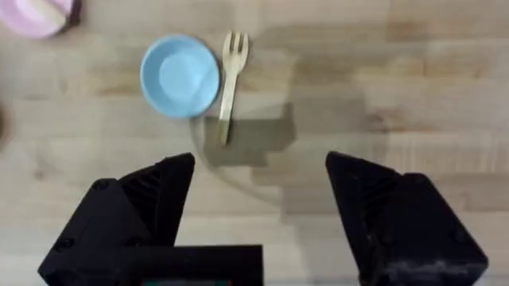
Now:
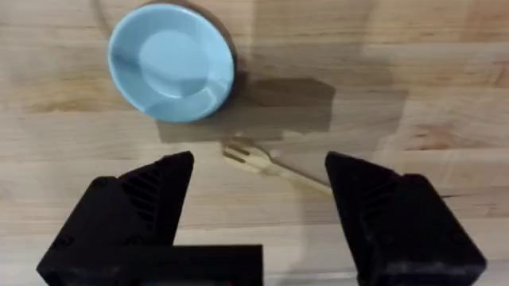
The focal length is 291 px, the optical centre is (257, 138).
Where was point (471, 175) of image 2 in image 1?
[434, 160]
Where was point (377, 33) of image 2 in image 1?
[328, 38]
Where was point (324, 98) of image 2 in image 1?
[298, 85]
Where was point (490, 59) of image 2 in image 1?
[413, 56]
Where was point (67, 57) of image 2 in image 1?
[127, 54]
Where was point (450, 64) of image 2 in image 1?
[385, 59]
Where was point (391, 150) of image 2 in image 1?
[358, 132]
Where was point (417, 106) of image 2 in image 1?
[370, 92]
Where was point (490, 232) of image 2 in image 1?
[476, 230]
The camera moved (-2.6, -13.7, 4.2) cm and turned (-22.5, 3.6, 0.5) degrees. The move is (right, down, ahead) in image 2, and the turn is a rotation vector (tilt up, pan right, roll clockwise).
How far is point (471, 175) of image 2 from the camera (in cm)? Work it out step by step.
In image 1: (434, 160)
Lens distortion: small
Without the rotation = (434, 160) rotated by (22.5, -3.6, -0.5) degrees = (417, 42)
Disparity in y = 42 − 175 = -133 px
Pixels from centre = 42 − 138 = -96 px
Depth = (focal length × move down − pixels from centre × move ahead) / disparity = (291 × (-13.7) − (-96) × 4.2) / (-133) = (-3986.7 − (-403.2)) / (-133) = -3583.5 / (-133) = 26.9 cm
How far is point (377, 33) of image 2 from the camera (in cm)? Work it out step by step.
In image 1: (328, 38)
Lens distortion: small
Without the rotation = (328, 38) rotated by (22.5, -3.6, -0.5) degrees = (323, -117)
Disparity in y = -117 − 33 = -150 px
Pixels from centre = -117 − 138 = -255 px
Depth = (focal length × move down − pixels from centre × move ahead) / disparity = (291 × (-13.7) − (-255) × 4.2) / (-150) = (-3986.7 − (-1071)) / (-150) = -2915.7 / (-150) = 19.4 cm
